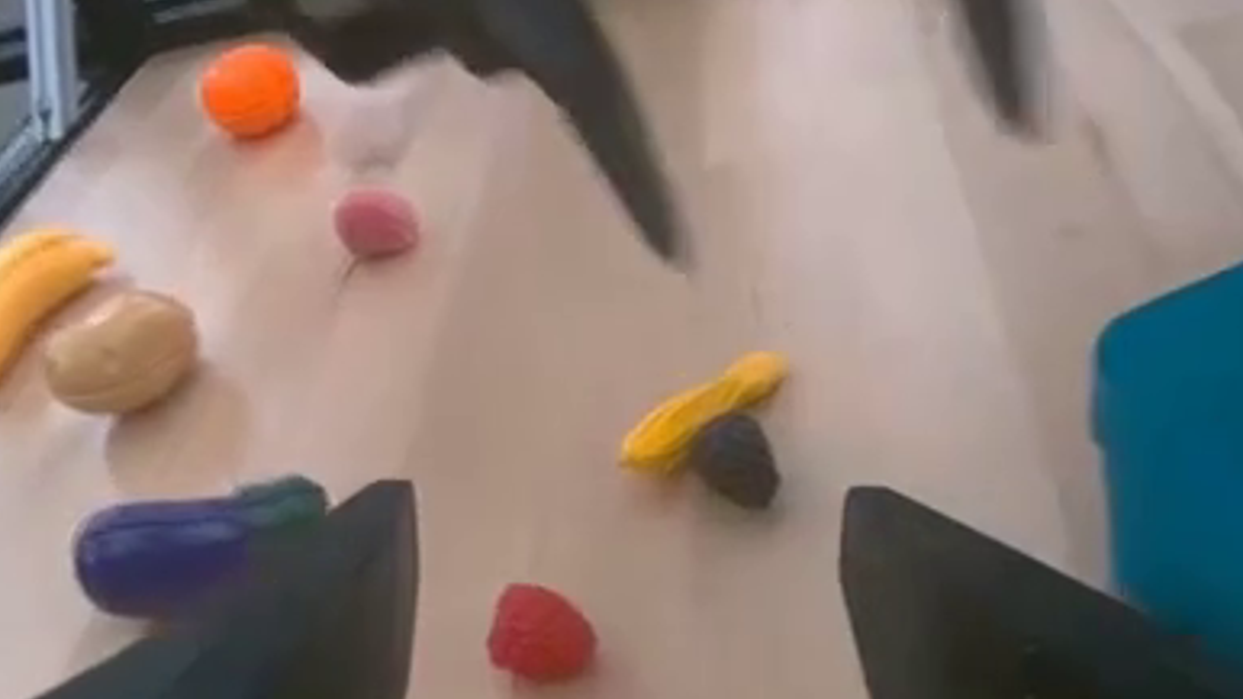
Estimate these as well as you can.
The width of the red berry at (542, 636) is 1.0 in.
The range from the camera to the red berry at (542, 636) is 10.3 in.
